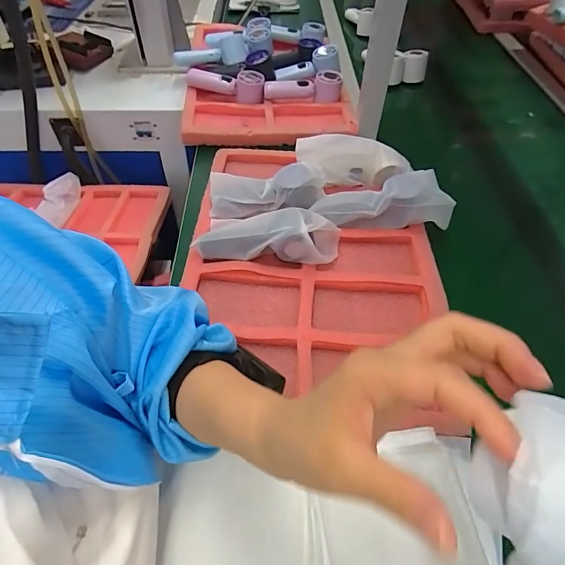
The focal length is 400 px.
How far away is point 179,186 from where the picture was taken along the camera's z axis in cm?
93.2

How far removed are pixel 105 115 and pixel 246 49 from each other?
341mm

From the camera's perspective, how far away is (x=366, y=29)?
1.025 meters

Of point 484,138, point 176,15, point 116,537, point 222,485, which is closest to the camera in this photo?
point 116,537

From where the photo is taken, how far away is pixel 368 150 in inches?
24.14

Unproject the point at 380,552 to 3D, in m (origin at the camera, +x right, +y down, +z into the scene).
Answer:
(0.082, 0.231, 0.360)

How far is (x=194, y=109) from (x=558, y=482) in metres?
0.776

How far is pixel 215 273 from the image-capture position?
541mm

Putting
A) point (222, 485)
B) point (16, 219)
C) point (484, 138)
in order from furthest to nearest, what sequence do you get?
point (484, 138), point (222, 485), point (16, 219)

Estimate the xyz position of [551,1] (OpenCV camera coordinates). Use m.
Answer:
(0.561, -0.591, 0.848)

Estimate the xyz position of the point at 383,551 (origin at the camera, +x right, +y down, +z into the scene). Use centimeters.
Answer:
(8.5, 23.0, 36.0)

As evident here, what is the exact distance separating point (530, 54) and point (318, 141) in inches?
27.65

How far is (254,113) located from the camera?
781mm

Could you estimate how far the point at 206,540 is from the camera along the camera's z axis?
0.368 m

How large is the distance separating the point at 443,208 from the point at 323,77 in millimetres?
399

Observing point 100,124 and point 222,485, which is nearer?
point 222,485

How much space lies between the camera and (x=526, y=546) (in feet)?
0.516

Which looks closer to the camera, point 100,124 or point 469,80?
point 100,124

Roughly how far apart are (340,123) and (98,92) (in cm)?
51.9

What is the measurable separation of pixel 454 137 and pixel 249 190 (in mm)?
1006

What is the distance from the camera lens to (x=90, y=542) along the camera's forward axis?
24.5 cm

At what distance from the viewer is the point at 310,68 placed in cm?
82.5

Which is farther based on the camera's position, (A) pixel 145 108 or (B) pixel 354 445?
(A) pixel 145 108
